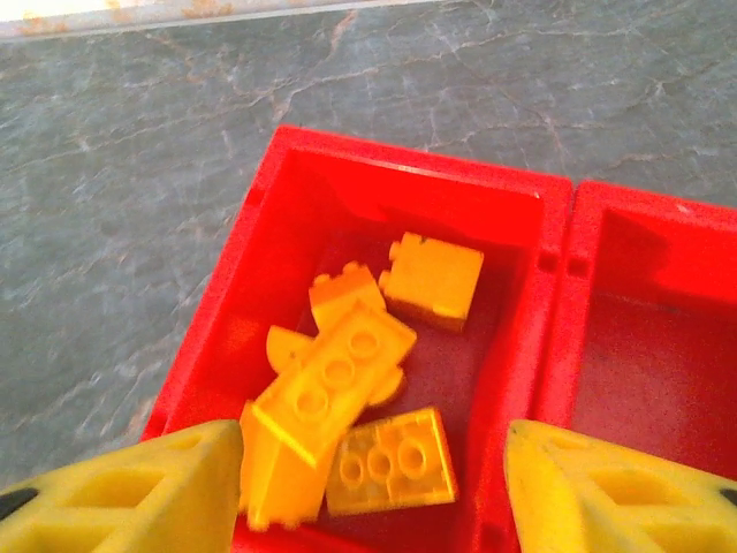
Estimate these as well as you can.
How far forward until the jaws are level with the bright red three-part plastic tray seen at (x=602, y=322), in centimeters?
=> 11.6 cm
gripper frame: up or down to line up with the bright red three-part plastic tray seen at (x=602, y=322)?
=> down
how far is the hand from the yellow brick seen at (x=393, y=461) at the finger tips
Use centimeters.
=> 9.8 cm
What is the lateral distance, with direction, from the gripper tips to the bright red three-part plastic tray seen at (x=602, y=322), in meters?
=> 0.111 m to the right
